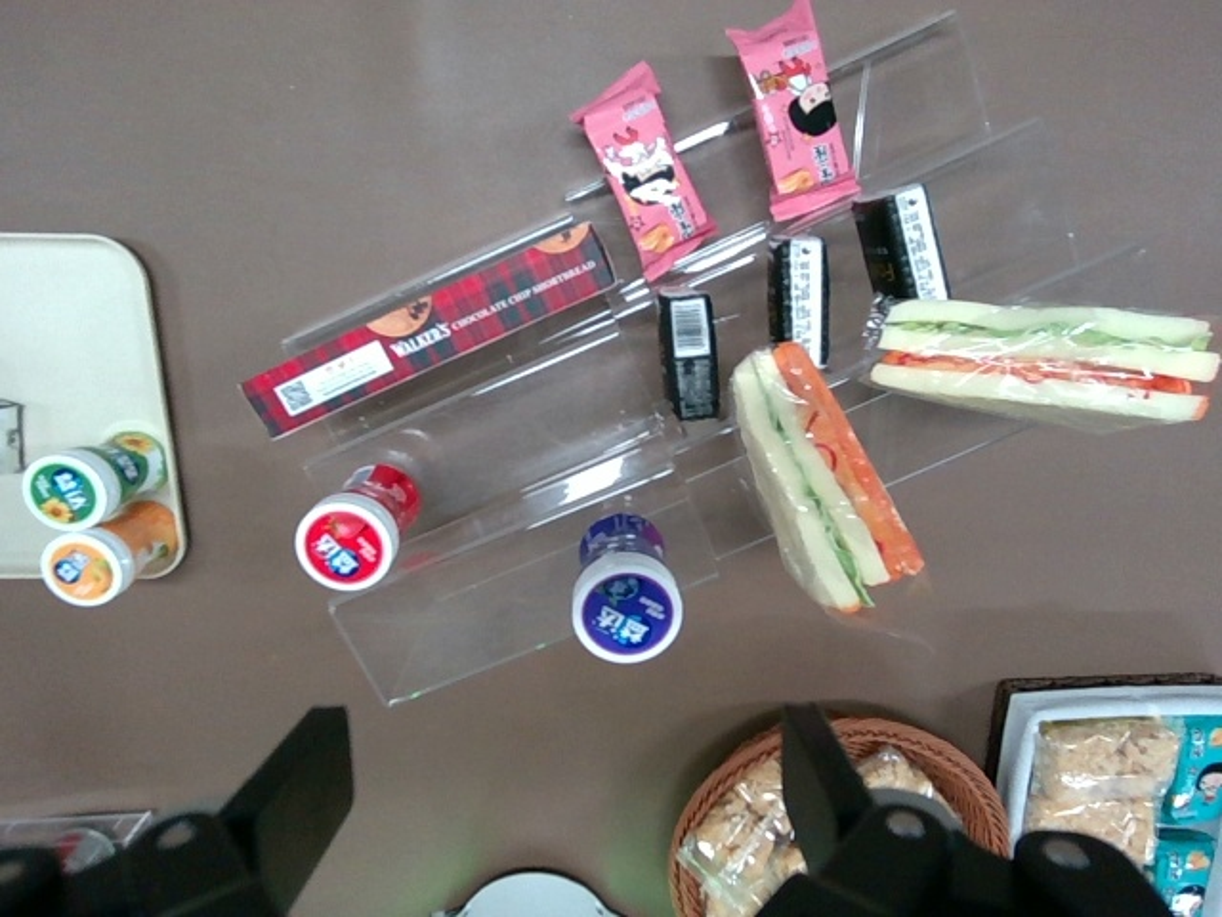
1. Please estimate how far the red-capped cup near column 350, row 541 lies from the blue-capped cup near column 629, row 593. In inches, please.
It comes to 6.6 inches.
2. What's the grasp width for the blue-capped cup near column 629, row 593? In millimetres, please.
About 52 millimetres.
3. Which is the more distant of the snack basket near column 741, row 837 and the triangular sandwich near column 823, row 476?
The snack basket is farther.
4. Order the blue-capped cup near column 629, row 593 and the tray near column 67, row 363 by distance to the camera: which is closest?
The blue-capped cup, it seems.
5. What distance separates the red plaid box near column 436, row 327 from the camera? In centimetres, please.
Around 44.9 centimetres.
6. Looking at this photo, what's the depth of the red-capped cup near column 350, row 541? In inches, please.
The camera is 16.3 inches from the red-capped cup near column 350, row 541.
